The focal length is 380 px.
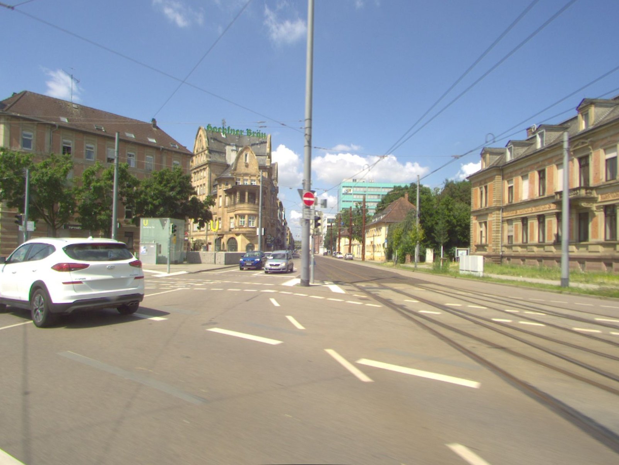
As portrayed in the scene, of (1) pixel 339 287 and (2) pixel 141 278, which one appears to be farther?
(1) pixel 339 287

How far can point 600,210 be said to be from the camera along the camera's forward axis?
1147 inches

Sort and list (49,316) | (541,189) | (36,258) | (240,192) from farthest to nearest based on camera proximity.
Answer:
(240,192), (541,189), (36,258), (49,316)

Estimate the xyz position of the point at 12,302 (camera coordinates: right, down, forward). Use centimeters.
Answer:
(-657, 148, 826)

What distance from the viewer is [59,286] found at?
21.6 feet

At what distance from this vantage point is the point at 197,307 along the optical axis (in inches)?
355

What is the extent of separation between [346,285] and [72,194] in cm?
3716

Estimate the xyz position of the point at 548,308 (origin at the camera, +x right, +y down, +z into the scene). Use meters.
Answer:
(7.18, 2.20, 11.49)

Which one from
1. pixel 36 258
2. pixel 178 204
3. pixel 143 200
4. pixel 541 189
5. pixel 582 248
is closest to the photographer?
pixel 36 258

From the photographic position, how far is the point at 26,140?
4756cm

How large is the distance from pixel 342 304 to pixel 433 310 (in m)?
2.47

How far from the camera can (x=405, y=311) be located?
10.1 metres

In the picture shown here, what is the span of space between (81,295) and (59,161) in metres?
37.2

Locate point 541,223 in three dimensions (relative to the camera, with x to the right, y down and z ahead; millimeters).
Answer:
(22113, -873, 36669)

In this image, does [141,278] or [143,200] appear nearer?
[141,278]

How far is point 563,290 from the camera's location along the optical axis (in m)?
17.7

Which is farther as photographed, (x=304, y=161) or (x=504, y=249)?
(x=504, y=249)

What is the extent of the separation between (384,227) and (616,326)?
2601 inches

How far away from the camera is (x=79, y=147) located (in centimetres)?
4763

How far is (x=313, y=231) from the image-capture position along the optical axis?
58.0ft

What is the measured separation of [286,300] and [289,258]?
16.4 meters

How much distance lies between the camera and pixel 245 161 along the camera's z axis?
72.1 m

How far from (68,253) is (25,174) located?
126ft
